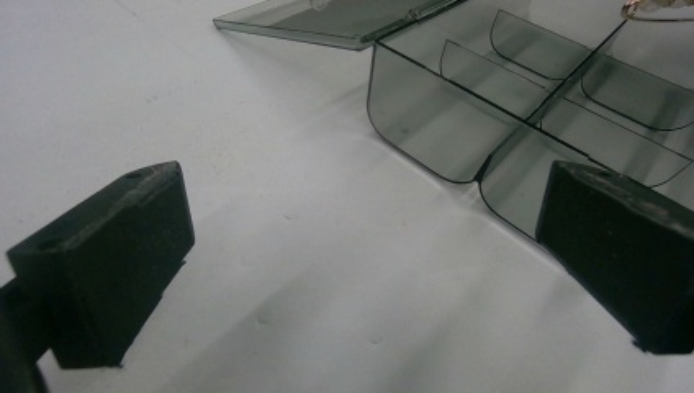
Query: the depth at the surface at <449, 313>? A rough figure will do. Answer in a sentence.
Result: The camera is separated from the surface at <449, 313> by 121 millimeters.
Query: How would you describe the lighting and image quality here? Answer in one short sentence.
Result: The light is soft and a little dim, and the picture looks slightly grainy.
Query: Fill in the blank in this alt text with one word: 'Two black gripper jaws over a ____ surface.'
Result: White
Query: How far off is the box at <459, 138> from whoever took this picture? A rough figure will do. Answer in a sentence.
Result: The estimated depth of the box at <459, 138> from the camera is 155 millimeters.
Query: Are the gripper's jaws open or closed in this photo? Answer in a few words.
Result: Open, with a wide gap
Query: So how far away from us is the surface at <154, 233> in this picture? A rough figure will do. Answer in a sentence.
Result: The surface at <154, 233> is at a depth of 63 millimeters.
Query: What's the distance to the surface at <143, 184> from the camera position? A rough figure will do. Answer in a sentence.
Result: The distance from the camera to the surface at <143, 184> comes out to 63 millimeters.
